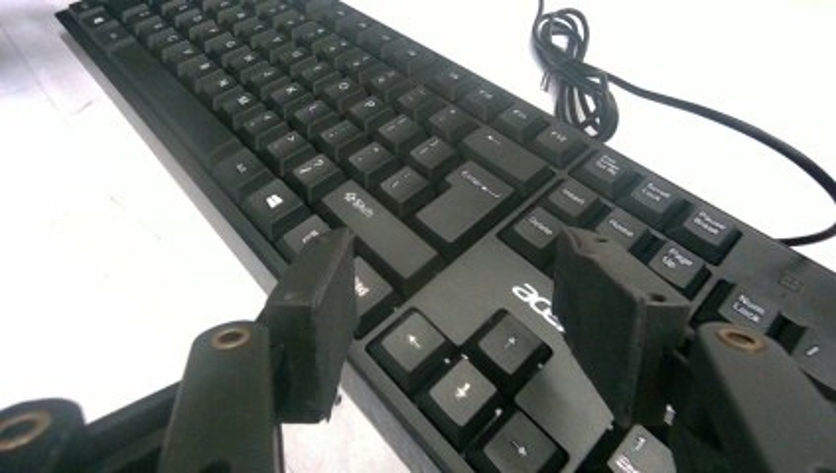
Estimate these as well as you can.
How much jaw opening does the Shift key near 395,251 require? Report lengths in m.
Probably around 0.016 m.

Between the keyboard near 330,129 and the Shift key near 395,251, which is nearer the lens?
Pretty sure it's the Shift key.

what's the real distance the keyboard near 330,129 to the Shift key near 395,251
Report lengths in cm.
About 6.6 cm.

